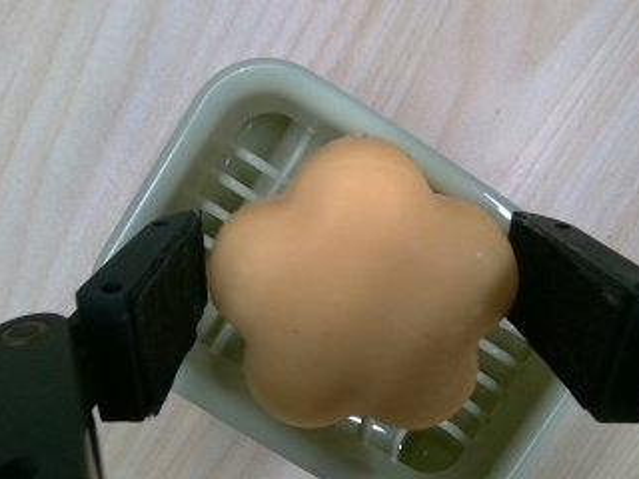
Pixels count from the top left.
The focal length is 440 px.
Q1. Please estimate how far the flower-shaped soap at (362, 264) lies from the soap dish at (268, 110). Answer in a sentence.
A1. The soap dish at (268, 110) lies at a distance from the flower-shaped soap at (362, 264) of about 6.2 cm.

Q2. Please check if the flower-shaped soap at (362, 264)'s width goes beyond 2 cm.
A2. Yes.

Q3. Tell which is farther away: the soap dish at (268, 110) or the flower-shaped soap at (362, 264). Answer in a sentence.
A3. Of the two, the soap dish at (268, 110) and the flower-shaped soap at (362, 264), the farther is the soap dish.

